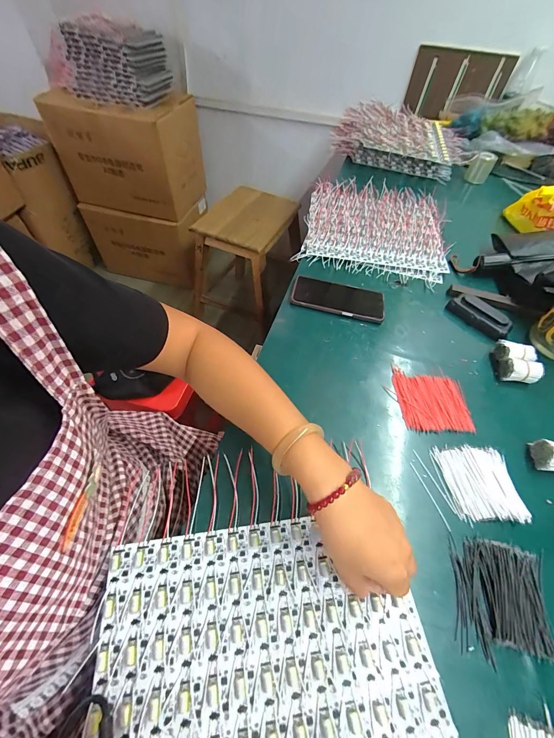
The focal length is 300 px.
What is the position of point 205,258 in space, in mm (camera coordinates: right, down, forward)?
(-269, -415, 1139)

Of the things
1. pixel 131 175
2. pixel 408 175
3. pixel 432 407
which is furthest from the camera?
pixel 131 175

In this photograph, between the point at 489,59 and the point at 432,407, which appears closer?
the point at 432,407

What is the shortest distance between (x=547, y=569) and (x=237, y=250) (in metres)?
1.021

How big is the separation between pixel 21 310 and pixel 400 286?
0.565m

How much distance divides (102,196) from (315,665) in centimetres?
154.9

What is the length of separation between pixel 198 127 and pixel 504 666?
1686mm

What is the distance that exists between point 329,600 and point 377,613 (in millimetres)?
47

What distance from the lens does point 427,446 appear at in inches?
15.66

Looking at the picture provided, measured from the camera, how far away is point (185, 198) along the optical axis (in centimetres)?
132.6

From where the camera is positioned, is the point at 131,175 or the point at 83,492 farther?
the point at 131,175

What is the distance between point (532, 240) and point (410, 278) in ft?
0.825

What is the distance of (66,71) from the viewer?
1041 mm

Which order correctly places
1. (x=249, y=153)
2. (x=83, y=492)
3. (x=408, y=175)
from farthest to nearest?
(x=249, y=153), (x=408, y=175), (x=83, y=492)

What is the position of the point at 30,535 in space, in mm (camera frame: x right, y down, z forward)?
(-165, 112, 206)

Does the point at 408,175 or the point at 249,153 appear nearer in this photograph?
the point at 408,175

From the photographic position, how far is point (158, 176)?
1.117m

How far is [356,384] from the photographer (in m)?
0.446

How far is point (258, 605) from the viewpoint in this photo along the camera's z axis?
0.289 metres

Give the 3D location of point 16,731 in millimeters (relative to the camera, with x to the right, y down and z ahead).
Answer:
(-261, 364, 308)

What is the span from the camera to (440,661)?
0.906 ft

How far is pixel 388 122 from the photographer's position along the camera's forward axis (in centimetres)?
90.6

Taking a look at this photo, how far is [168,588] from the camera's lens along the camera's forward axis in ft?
0.953
